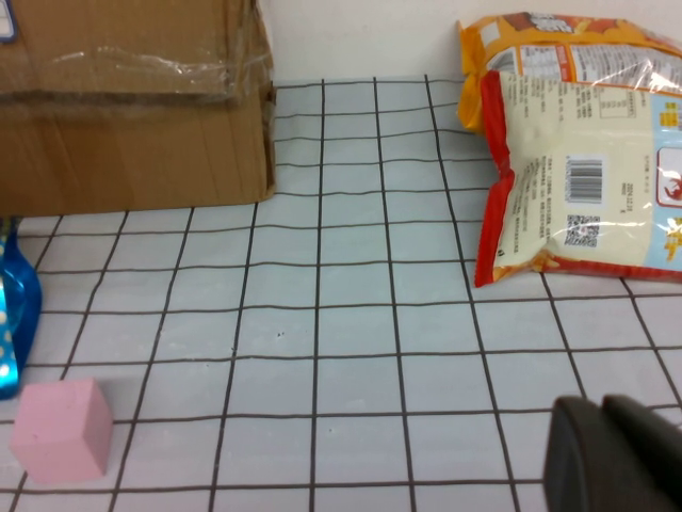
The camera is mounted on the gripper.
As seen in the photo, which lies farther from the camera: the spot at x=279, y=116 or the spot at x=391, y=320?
The spot at x=279, y=116.

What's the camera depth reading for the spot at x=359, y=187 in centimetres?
50.2 centimetres.

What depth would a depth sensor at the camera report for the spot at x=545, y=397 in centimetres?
36.2 centimetres.

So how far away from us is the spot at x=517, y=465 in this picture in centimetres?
33.3 centimetres.

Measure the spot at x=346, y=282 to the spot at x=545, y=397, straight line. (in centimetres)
14.3 centimetres.

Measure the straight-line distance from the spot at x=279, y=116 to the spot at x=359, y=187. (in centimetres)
12.5 centimetres.

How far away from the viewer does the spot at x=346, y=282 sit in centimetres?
42.8 centimetres.

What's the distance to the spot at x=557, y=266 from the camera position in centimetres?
41.6 centimetres.

